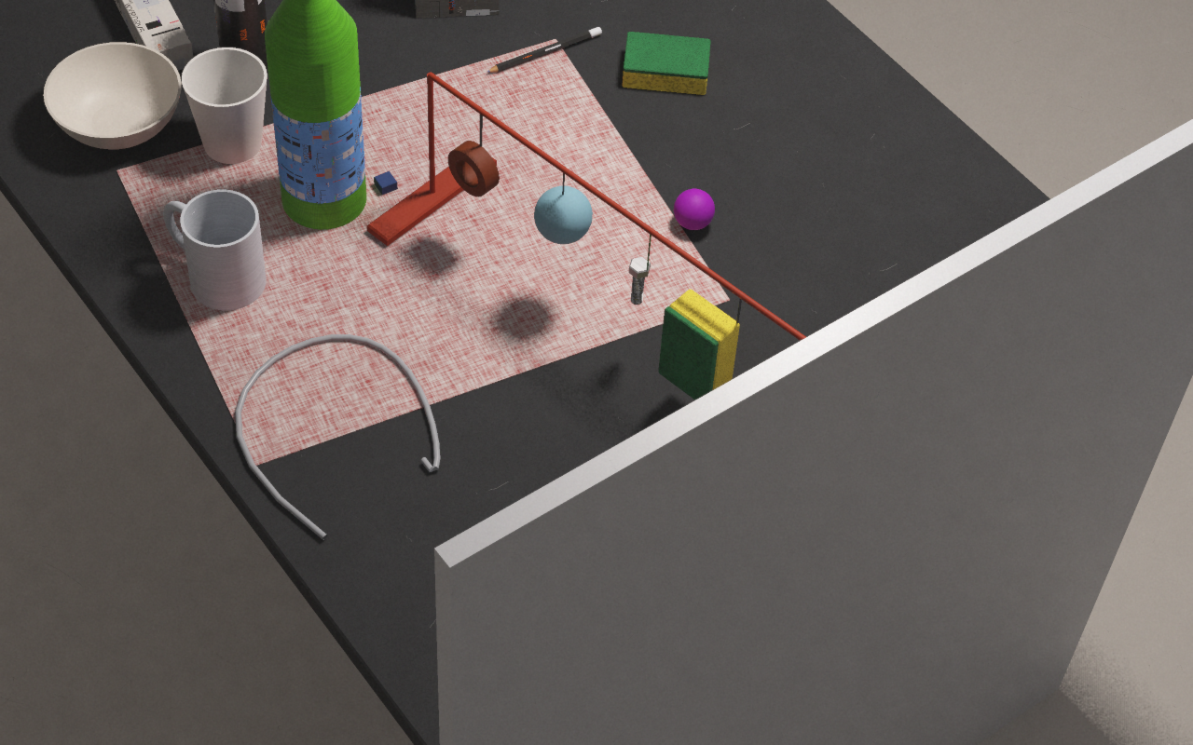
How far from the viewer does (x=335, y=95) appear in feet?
6.777

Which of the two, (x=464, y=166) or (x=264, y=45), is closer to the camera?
(x=464, y=166)

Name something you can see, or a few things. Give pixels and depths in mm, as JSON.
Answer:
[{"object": "mug", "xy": [212, 263], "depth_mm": 2079}, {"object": "bowl", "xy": [113, 94], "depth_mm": 2307}]

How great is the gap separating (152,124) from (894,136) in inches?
31.09

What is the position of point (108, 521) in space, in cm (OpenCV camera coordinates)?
(-64.6, 19.7, 284.4)

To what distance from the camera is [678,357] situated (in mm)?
2013

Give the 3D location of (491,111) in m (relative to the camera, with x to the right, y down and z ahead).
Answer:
(-0.113, -0.283, 2.323)

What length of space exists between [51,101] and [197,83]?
15.8 centimetres

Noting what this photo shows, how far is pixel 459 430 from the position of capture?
2059 millimetres

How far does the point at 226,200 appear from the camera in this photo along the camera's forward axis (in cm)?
211.5

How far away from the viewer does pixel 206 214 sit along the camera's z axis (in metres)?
2.123

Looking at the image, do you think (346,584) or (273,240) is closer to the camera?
(346,584)

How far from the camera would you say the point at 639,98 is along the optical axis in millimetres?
2348

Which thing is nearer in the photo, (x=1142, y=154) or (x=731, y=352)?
(x=1142, y=154)

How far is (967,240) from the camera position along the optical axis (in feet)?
7.348

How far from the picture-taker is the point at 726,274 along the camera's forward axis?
219.6 cm

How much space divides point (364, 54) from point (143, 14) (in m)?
0.244

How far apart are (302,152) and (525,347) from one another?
29.3 cm
